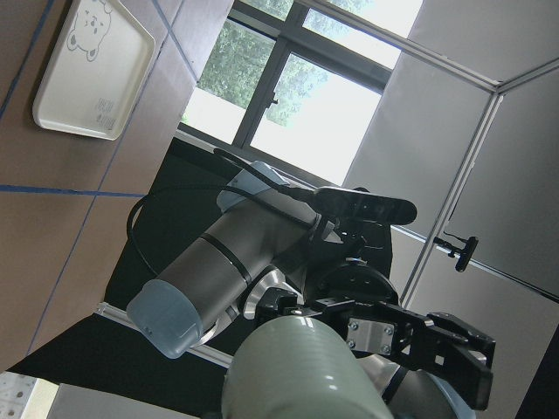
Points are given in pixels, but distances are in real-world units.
[INFO] measured distance the spot at pixel column 249, row 63 to the spot at pixel column 341, row 17: 1.35 m
[INFO] lens-to-spot at pixel column 249, row 63 distance: 2.54 m
[INFO] shallower of the spot at pixel column 377, row 290 and the spot at pixel column 341, row 17: the spot at pixel column 377, row 290
[INFO] depth reading for the spot at pixel column 177, row 102: 1.21 m
[INFO] the spot at pixel column 25, row 36 range from camera: 0.49 m
